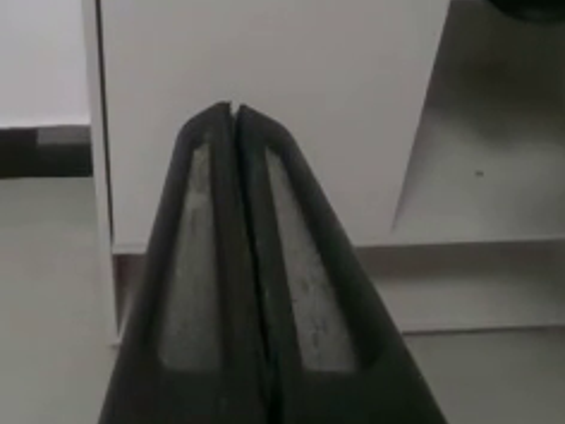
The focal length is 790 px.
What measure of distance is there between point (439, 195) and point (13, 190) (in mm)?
478

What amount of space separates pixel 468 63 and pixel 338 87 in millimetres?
371

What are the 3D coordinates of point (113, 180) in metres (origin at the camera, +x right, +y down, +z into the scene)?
(-0.132, -0.024, 0.595)

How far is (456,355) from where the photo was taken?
0.817m

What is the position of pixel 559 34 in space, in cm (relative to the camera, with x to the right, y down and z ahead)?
(29.5, -19.3, 89.0)

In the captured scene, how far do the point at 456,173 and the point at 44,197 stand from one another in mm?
456

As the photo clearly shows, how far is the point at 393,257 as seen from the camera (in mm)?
851

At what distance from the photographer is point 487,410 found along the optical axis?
30.65 inches

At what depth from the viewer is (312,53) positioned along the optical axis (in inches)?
21.96

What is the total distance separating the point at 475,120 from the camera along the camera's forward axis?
853 millimetres

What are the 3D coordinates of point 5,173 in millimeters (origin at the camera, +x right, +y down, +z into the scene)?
(-331, -45, 900)

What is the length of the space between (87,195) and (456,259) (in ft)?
1.368

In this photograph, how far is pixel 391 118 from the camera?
2.024ft

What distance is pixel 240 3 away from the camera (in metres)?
0.517

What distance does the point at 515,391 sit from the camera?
2.622 feet

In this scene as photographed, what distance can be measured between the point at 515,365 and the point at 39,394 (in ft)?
1.522

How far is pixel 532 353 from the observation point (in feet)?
2.734
